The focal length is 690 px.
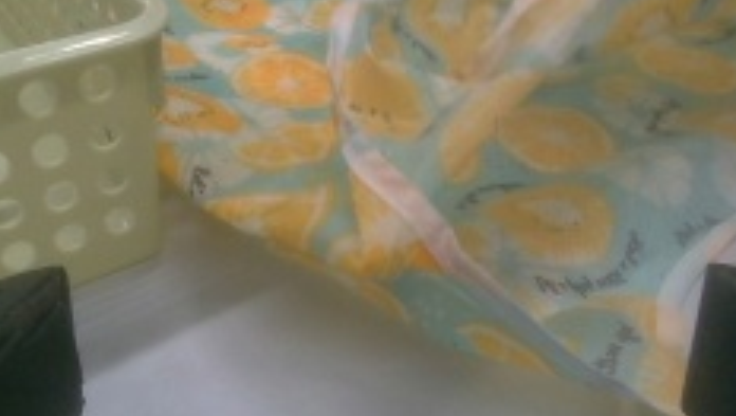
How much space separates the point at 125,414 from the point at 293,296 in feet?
0.20

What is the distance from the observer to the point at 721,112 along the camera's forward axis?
305 millimetres

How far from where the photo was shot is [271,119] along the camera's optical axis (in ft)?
0.94

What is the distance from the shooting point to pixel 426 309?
0.18 metres

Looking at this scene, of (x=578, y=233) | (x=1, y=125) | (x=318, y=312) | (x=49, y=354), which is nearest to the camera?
(x=49, y=354)

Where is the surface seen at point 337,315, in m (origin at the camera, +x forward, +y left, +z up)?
(0.209, 0.010, -0.033)

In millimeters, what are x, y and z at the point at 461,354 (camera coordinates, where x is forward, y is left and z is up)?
(203, -27, -43)

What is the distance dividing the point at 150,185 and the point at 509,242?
117 millimetres

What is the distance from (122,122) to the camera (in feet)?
0.59

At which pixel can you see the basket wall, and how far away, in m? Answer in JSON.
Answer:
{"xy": [36, 157], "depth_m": 0.170}

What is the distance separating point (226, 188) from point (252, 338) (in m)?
0.05

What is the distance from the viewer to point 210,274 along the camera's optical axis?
0.714ft

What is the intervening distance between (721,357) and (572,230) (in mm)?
153

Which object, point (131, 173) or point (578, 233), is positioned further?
point (578, 233)

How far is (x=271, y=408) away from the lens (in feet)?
0.60

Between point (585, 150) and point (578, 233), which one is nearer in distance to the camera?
point (578, 233)

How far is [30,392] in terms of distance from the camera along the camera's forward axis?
71 millimetres

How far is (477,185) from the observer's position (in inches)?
10.42
